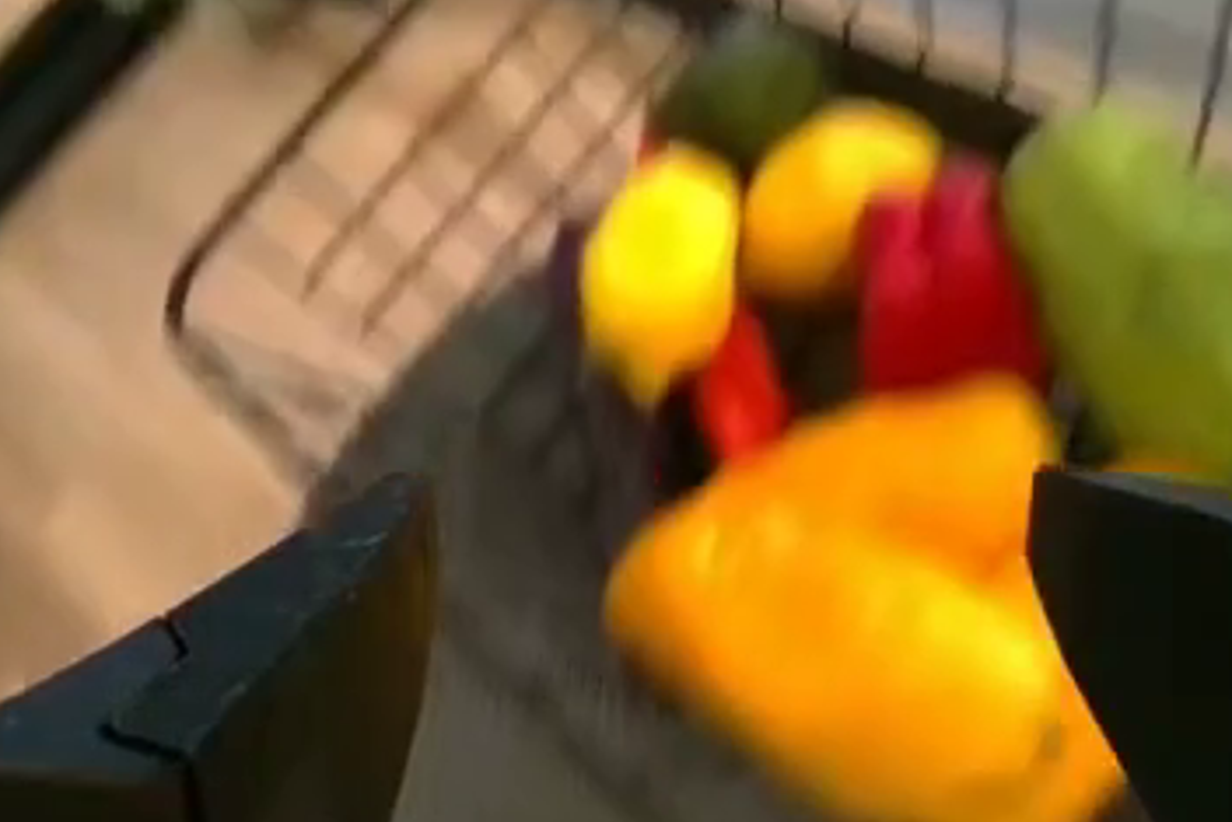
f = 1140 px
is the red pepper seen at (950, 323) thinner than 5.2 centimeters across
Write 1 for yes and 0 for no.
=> 1
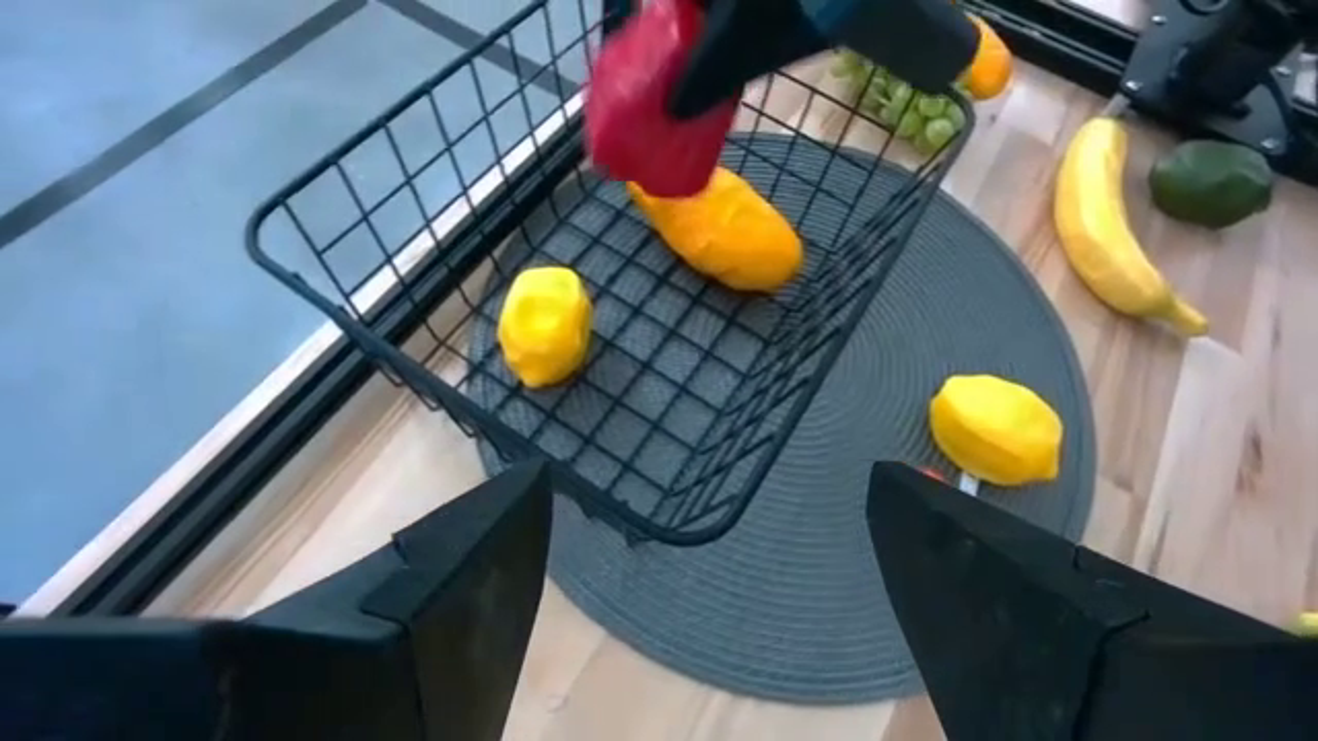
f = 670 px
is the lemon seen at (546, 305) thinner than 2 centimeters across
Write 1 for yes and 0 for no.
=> 0
